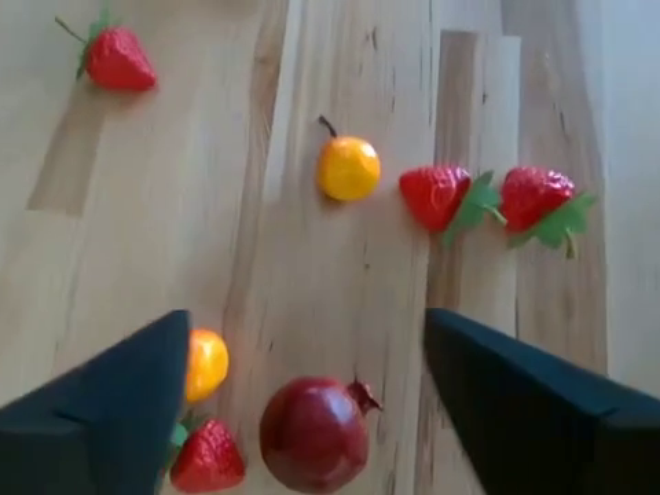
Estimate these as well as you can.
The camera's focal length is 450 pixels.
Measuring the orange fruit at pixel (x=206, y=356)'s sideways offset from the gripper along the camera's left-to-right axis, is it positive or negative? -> negative
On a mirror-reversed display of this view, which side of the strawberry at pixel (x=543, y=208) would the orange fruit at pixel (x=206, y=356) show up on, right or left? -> right
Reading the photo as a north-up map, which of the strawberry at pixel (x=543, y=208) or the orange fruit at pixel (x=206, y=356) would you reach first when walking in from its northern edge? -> the strawberry
